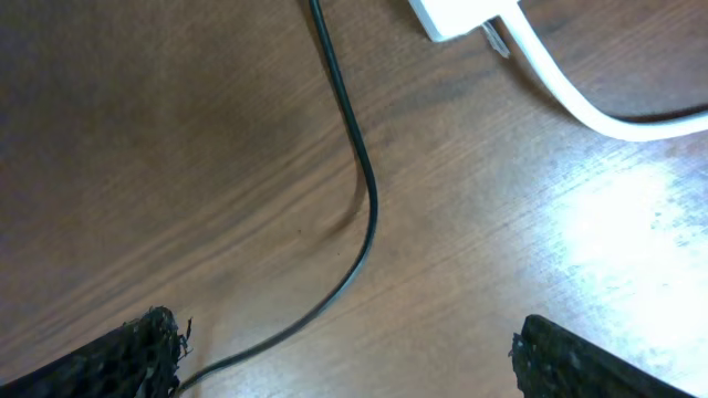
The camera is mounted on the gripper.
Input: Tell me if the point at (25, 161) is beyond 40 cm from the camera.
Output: No.
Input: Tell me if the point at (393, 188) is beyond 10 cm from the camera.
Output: Yes.
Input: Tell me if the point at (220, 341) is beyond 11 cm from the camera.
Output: Yes.
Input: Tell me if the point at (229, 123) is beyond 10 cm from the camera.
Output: Yes.
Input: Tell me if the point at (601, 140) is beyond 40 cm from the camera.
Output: No.
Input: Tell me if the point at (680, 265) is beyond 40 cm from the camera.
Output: No.
